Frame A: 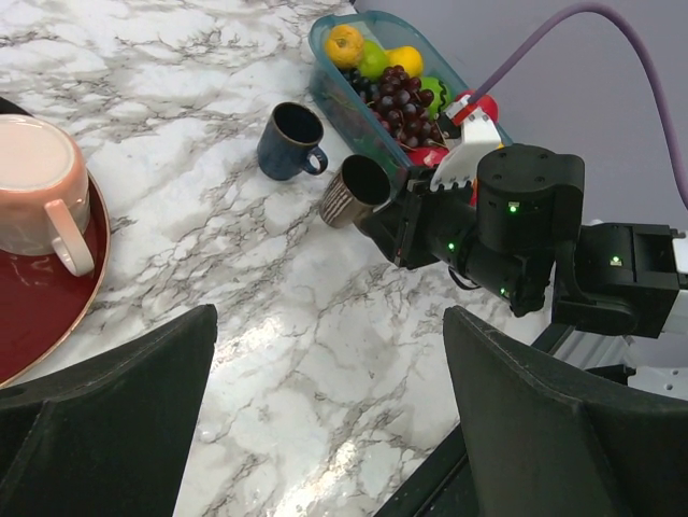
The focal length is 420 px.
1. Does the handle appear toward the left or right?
left
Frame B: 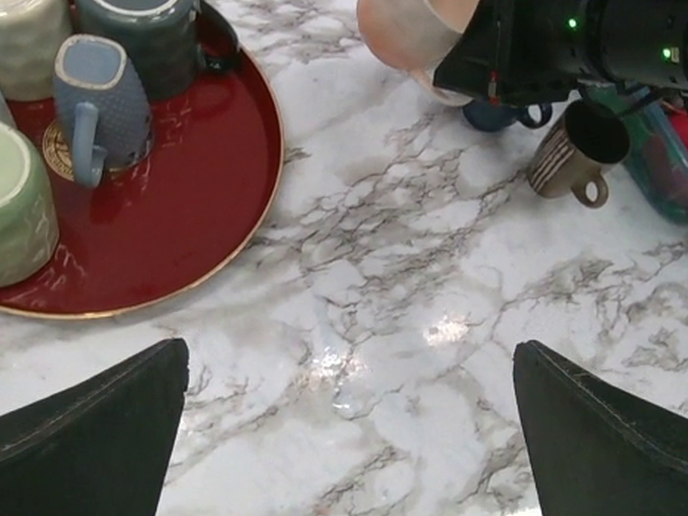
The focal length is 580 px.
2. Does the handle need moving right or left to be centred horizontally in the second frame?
right
